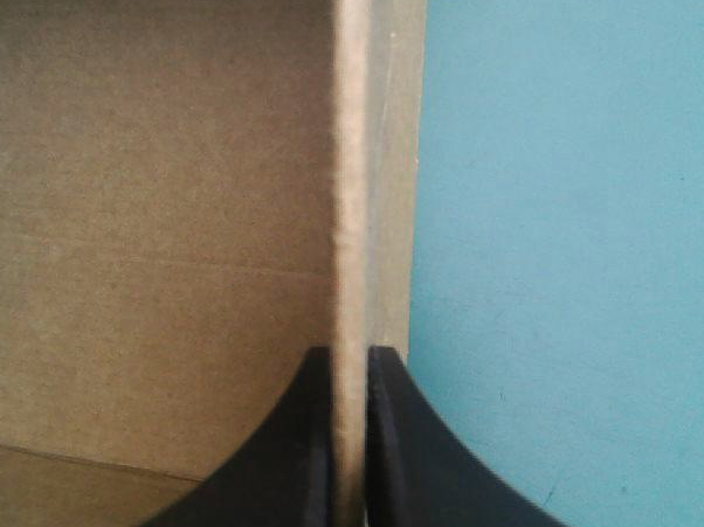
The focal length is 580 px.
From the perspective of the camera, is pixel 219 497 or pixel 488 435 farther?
pixel 488 435

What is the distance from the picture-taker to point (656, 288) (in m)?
0.324

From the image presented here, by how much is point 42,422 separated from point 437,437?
16.6 cm

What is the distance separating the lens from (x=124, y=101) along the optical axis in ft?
0.584

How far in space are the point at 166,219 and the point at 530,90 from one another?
24.4 centimetres

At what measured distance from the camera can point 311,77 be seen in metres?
0.173

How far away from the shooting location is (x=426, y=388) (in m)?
0.328

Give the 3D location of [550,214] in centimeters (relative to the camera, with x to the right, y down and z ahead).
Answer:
(11.3, -2.8, 33.2)

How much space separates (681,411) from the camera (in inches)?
12.44

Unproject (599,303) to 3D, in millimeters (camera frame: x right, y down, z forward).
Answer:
(137, 22, 325)

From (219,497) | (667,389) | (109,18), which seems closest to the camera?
(219,497)

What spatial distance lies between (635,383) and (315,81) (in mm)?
250

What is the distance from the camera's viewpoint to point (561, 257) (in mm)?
329

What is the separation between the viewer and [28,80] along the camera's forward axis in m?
0.178

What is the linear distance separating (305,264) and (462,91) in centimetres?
20.6

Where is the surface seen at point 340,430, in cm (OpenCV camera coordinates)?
(-0.2, 2.9, 10.1)

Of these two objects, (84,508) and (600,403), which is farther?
(600,403)

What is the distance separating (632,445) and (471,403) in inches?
3.34

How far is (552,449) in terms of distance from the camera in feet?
1.046

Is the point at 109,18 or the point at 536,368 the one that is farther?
the point at 536,368

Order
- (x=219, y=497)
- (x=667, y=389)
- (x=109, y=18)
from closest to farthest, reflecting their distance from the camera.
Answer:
(x=219, y=497) → (x=109, y=18) → (x=667, y=389)

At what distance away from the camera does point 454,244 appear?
0.335 metres

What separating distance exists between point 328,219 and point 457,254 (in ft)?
0.549
